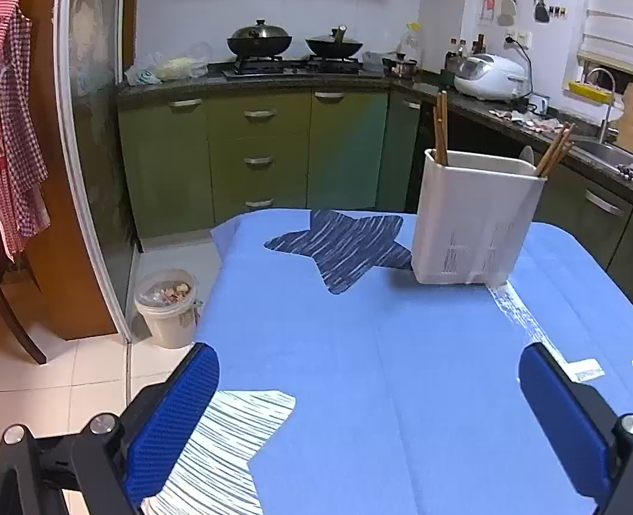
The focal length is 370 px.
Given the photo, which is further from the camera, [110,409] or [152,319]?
[152,319]

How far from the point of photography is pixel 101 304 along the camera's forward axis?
45.63 inches

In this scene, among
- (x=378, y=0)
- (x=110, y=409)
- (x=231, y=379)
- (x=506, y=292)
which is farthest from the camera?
(x=378, y=0)

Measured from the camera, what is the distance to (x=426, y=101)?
4.526 ft

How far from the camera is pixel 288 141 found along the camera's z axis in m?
1.649

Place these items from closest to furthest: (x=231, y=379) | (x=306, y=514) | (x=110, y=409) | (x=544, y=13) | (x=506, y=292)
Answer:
(x=306, y=514), (x=231, y=379), (x=506, y=292), (x=110, y=409), (x=544, y=13)

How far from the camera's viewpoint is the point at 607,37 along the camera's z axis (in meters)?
0.978

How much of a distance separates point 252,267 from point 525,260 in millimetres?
403

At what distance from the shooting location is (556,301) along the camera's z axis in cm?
41.2

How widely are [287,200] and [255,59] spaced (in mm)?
743

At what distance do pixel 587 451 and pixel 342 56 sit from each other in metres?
1.935

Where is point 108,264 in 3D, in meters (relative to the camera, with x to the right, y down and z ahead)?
(-0.761, 0.030, 1.174)

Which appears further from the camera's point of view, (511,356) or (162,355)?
(162,355)

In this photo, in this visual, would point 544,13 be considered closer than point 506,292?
No

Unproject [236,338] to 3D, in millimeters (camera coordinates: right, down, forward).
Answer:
(-84, 84, 368)

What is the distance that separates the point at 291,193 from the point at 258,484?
1661 millimetres

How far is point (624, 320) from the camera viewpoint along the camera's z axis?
1.217ft

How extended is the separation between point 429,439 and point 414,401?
0.041 metres

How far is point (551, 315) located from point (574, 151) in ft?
2.301

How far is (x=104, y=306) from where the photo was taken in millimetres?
1165

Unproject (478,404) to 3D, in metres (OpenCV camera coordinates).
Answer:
(0.146, 0.138, 0.296)

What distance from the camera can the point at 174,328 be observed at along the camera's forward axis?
121.9 cm

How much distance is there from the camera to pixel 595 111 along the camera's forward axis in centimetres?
110.2
